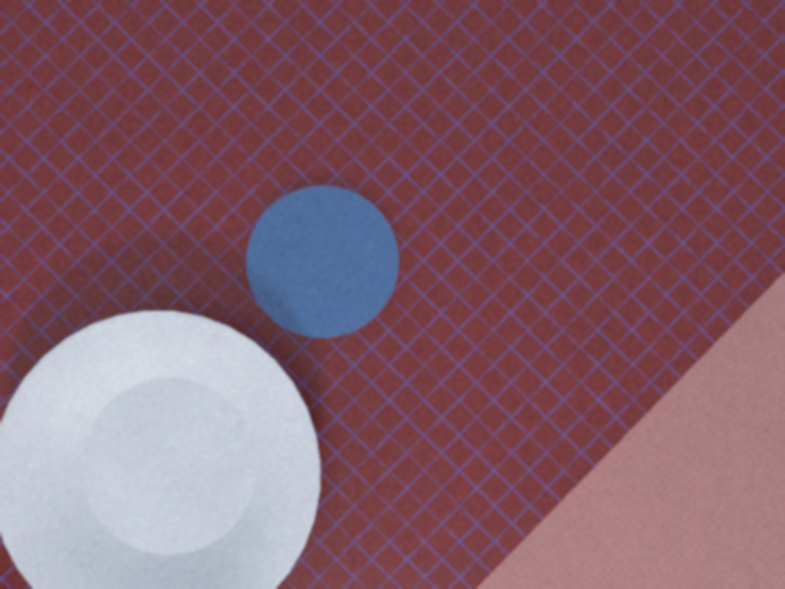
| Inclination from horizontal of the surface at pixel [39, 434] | 32 degrees |
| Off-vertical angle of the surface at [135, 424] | 90 degrees |
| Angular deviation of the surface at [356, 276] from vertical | 90 degrees |
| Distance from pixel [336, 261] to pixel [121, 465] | 0.18 meters |
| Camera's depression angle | 88 degrees |
